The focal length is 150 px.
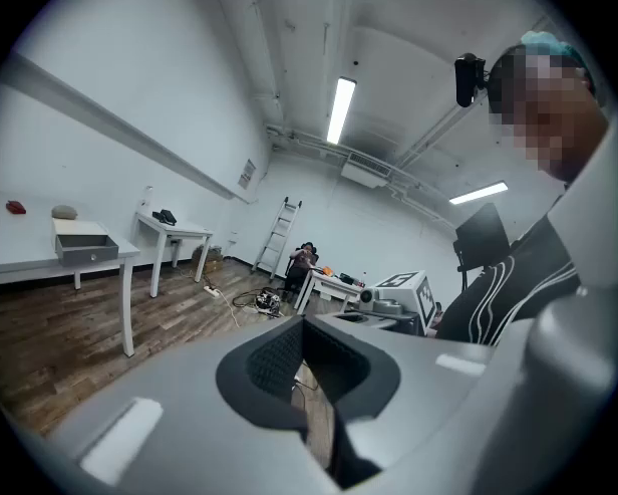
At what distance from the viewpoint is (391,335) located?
7.2 centimetres

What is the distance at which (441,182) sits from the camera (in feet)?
8.589

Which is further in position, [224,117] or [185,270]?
[185,270]

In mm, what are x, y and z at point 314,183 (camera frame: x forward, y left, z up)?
(3572, -140, 1595)

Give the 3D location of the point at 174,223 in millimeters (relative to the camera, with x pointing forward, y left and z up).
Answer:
(1267, 1424, 250)

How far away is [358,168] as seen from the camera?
286.2 cm

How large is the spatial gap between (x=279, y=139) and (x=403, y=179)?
2.997m

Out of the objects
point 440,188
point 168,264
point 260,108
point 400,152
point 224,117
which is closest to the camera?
point 224,117

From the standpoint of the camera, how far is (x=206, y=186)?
2.013m

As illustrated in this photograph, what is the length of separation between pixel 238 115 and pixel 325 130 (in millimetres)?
1552

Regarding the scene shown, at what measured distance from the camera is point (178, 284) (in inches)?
60.73

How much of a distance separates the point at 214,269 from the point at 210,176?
5.435ft

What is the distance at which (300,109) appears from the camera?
6.626 feet

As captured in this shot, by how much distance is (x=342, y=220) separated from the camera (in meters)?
3.605

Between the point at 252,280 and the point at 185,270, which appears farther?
the point at 252,280

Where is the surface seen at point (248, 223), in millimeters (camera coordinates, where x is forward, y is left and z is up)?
(3571, 1506, 598)

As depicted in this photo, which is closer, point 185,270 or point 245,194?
point 185,270

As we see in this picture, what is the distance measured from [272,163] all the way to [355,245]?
2.986 m

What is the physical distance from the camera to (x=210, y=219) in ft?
8.199

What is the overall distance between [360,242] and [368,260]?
0.498 metres

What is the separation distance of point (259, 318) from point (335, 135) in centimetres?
281.9

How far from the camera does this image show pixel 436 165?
2.228 metres

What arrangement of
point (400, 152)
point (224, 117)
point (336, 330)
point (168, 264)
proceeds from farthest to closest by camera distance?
point (400, 152) > point (168, 264) > point (224, 117) > point (336, 330)
